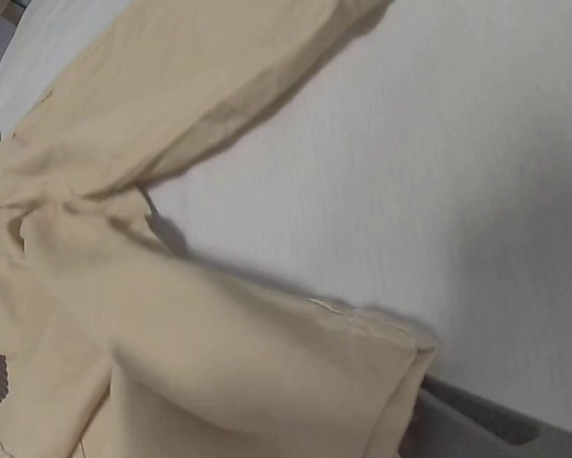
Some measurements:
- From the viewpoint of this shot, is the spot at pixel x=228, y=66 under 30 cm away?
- Yes
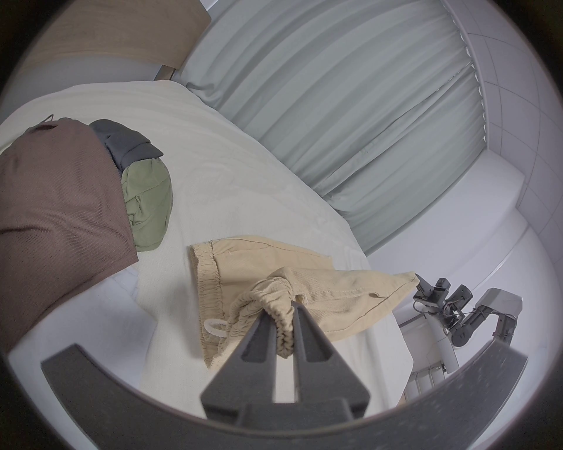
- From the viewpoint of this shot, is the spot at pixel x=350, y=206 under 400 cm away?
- Yes
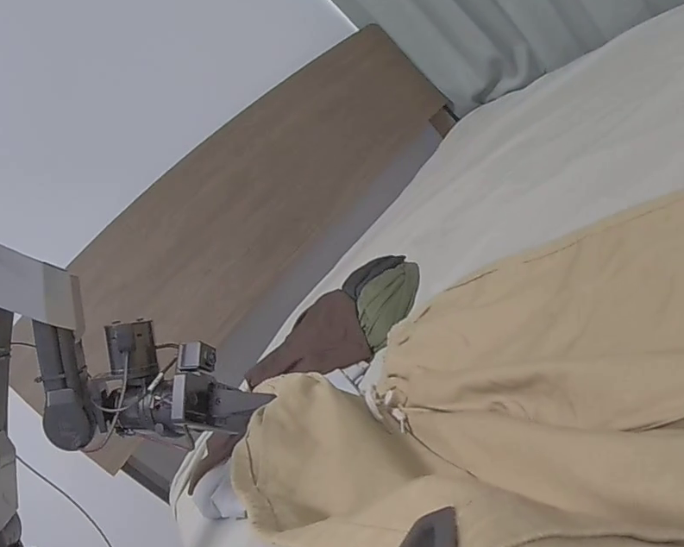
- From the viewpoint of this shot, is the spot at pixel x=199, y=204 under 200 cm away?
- Yes
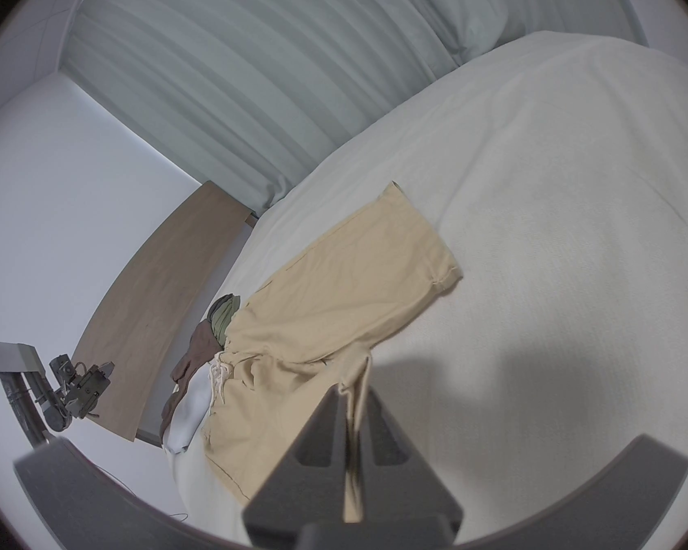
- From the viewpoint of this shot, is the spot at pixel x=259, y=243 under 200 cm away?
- Yes
